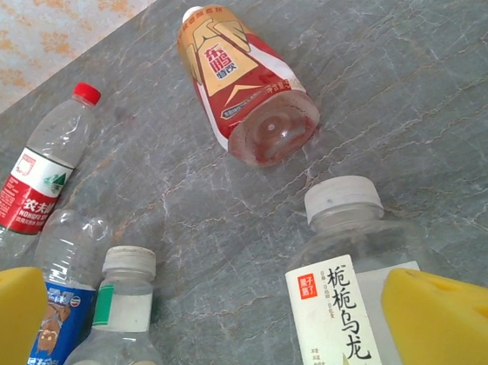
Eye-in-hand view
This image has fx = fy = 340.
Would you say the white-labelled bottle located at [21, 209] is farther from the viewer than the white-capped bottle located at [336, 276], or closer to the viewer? Farther
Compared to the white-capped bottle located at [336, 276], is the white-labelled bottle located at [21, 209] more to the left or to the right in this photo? Left
